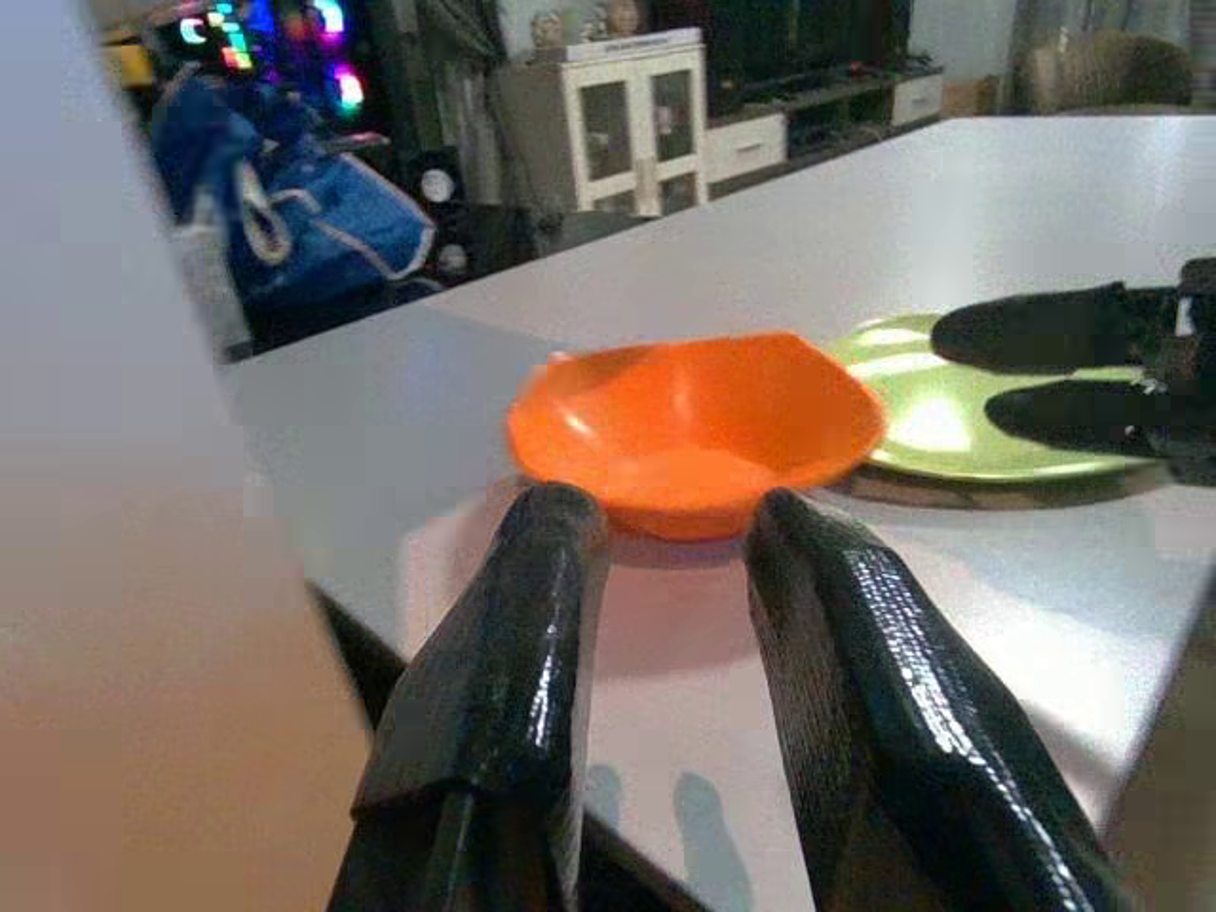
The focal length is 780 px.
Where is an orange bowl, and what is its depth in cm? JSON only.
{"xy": [677, 432], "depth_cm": 44.1}
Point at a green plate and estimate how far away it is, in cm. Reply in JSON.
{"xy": [943, 436], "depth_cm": 41.9}
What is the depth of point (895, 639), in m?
0.065
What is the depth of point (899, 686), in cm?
6.1
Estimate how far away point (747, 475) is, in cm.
40.8
